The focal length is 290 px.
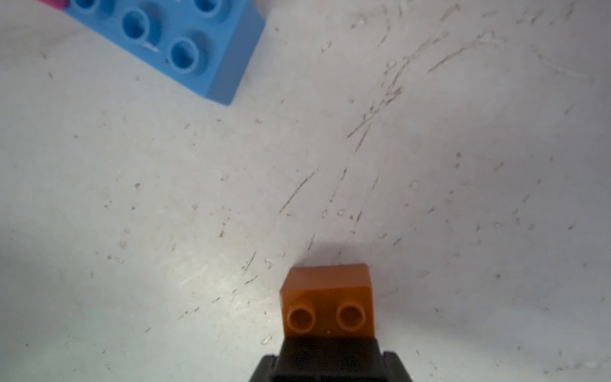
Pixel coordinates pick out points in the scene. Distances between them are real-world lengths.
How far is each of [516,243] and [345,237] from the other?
6.5cm

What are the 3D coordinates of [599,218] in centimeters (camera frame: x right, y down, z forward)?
(10.9, 1.0, 9.8)

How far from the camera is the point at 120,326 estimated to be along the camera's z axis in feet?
0.427

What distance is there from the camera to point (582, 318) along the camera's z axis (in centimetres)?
10.3

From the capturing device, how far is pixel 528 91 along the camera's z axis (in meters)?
0.097

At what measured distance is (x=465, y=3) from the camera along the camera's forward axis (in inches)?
3.82

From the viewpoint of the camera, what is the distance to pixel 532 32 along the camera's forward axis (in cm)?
9.5

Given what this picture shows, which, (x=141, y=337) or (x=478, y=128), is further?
(x=141, y=337)

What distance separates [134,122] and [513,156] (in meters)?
0.143

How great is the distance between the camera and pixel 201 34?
0.297 ft

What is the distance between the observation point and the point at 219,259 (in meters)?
0.120

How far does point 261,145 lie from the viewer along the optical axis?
0.368 ft

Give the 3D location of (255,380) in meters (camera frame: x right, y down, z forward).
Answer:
(-0.014, 0.050, 0.080)

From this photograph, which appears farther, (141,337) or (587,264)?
(141,337)

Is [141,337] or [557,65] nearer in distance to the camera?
[557,65]

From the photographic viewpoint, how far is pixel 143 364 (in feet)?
0.430

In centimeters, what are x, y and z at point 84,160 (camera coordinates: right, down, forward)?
(-8.7, -1.1, 12.2)

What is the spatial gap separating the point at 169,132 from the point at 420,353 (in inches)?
5.12

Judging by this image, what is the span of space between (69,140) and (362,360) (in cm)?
13.3

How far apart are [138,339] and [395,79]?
14.7 cm

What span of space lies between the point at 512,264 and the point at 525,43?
74 mm
